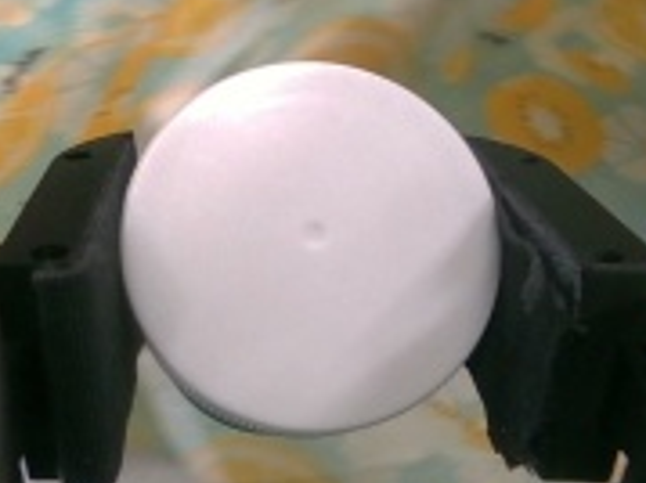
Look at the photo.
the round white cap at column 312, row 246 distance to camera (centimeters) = 8.4
